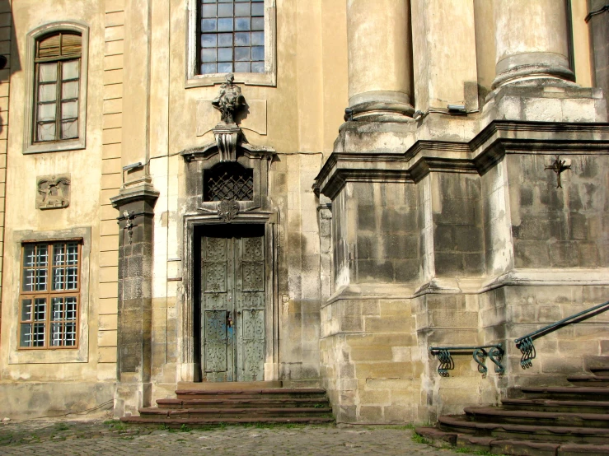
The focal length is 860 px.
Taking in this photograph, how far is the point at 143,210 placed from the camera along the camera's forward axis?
16.1m

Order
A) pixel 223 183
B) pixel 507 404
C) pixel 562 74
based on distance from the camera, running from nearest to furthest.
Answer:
pixel 507 404 < pixel 562 74 < pixel 223 183

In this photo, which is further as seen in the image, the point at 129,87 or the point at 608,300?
the point at 129,87

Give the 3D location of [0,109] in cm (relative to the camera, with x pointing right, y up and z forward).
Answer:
(-656, 255, 1852)

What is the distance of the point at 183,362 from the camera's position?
609 inches

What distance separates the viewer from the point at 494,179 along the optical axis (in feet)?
39.6

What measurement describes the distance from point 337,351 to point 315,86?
19.2 ft

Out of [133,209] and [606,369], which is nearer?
[606,369]

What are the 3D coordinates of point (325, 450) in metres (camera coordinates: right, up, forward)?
(0.25, -2.63, 10.11)

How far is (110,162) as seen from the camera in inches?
693

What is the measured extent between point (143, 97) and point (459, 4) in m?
6.38

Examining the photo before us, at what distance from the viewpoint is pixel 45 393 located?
1686cm

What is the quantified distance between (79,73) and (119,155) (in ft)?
7.20

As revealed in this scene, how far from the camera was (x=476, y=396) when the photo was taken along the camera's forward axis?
38.6 feet

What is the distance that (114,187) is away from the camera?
17500 millimetres

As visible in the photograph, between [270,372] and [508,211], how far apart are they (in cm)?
573

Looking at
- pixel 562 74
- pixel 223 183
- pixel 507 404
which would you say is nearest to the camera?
pixel 507 404

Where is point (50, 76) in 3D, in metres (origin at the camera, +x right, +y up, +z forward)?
(-5.46, 3.25, 18.45)

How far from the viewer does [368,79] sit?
551 inches

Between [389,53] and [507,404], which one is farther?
[389,53]

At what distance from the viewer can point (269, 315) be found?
15.5 m

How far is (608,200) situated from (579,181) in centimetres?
47

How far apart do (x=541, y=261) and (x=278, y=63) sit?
7193mm
